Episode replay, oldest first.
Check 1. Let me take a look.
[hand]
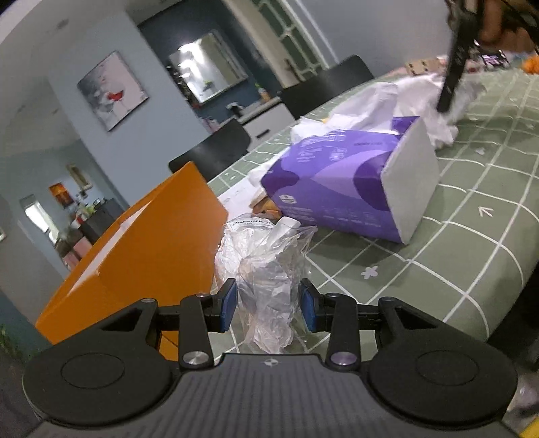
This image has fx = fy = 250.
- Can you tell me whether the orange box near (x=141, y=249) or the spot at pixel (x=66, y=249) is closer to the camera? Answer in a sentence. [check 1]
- Comparing the orange box near (x=141, y=249) and the spot at pixel (x=66, y=249), the smaller distance from the camera belongs to the orange box near (x=141, y=249).
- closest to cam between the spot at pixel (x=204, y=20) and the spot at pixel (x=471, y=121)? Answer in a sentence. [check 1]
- Checking the spot at pixel (x=204, y=20) against the spot at pixel (x=471, y=121), the one with less depth is the spot at pixel (x=471, y=121).
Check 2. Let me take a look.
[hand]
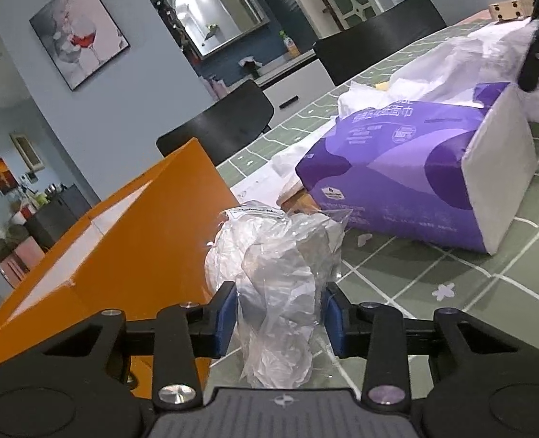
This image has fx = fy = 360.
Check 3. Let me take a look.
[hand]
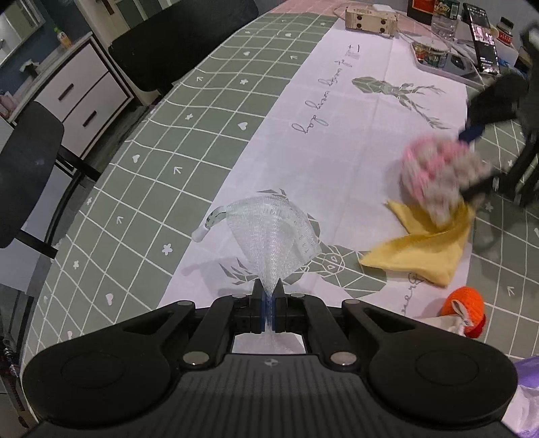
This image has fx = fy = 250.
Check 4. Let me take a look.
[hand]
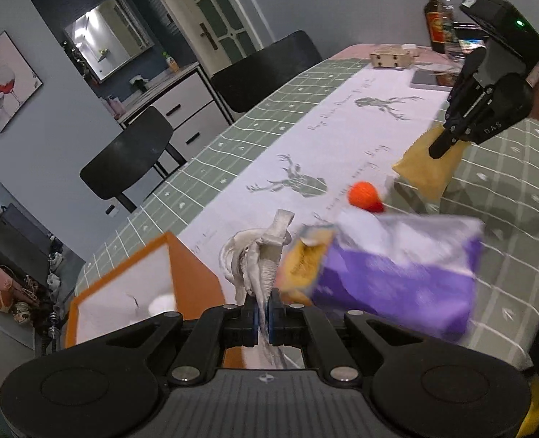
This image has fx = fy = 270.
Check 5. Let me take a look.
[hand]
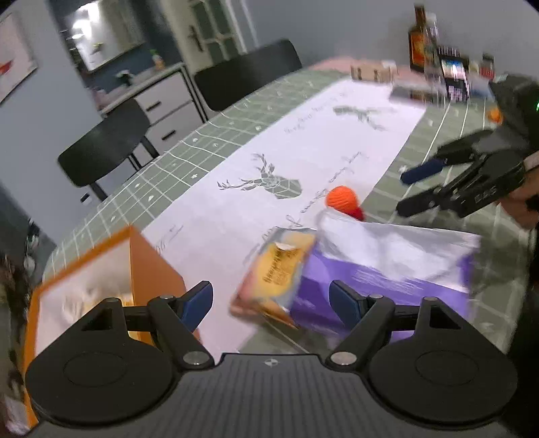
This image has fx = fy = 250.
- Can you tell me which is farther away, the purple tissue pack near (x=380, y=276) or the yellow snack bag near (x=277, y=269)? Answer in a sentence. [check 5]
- For the purple tissue pack near (x=380, y=276) versus the yellow snack bag near (x=277, y=269), the deeper object is the yellow snack bag.
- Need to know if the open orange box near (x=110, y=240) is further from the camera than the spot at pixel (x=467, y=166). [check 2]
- yes
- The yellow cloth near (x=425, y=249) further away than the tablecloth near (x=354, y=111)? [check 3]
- no
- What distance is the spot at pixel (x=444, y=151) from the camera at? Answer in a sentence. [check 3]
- The spot at pixel (x=444, y=151) appears at a camera distance of 0.2 m.
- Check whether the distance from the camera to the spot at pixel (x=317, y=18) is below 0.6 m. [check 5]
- no
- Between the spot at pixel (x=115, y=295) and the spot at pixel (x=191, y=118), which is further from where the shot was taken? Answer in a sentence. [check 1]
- Out of the spot at pixel (x=191, y=118) and the spot at pixel (x=115, y=295), the one further from the camera is the spot at pixel (x=191, y=118).
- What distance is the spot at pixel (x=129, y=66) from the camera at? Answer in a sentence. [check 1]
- The spot at pixel (x=129, y=66) is at a depth of 1.5 m.
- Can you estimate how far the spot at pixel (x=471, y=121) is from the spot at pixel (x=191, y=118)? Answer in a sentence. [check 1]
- The estimated distance from the spot at pixel (x=471, y=121) to the spot at pixel (x=191, y=118) is 2.0 m.
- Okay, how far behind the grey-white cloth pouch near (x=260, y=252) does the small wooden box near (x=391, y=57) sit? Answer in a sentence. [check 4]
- Depth-wise, the small wooden box near (x=391, y=57) exceeds the grey-white cloth pouch near (x=260, y=252) by 0.5 m.
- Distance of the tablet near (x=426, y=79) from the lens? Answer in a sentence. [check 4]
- Seen from the camera, the tablet near (x=426, y=79) lies at a depth of 0.5 m.
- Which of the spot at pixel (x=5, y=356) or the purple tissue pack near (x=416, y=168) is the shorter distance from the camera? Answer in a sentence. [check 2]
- Weighing the spot at pixel (x=5, y=356) against the purple tissue pack near (x=416, y=168) for camera distance, the nearer is the purple tissue pack near (x=416, y=168).
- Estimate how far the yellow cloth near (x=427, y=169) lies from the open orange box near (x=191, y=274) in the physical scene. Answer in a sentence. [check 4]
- The 3D distance between the open orange box near (x=191, y=274) and the yellow cloth near (x=427, y=169) comes to 0.3 m.
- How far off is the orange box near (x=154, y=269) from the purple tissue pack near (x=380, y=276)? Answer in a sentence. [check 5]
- distance from the purple tissue pack near (x=380, y=276) to the orange box near (x=154, y=269) is roughly 0.2 m
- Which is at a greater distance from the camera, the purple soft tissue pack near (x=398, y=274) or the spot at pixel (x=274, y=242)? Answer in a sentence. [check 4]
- For the purple soft tissue pack near (x=398, y=274) versus the spot at pixel (x=274, y=242), the deeper object is the purple soft tissue pack near (x=398, y=274).
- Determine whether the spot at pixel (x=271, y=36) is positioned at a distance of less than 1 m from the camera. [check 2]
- no
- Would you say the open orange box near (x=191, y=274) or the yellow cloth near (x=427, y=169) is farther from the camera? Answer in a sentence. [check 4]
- Ranking the open orange box near (x=191, y=274) and the yellow cloth near (x=427, y=169) by depth, the farther comes out as the open orange box.
